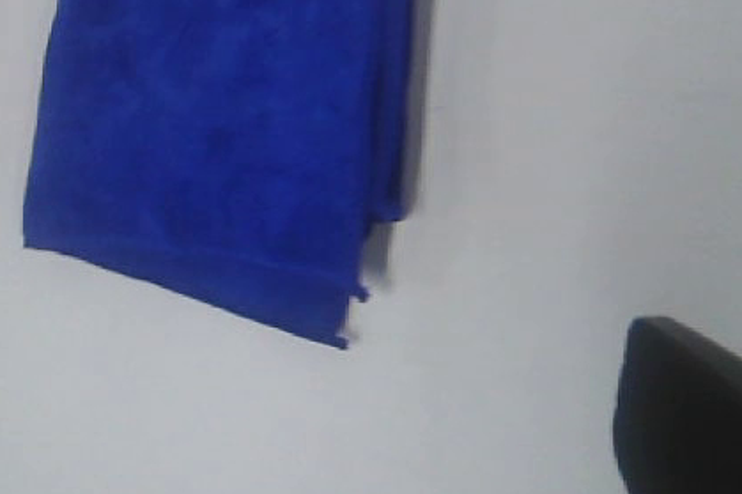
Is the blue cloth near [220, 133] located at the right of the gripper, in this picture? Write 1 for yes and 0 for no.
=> 0
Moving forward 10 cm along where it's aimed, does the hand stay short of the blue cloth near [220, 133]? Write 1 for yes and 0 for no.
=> 1
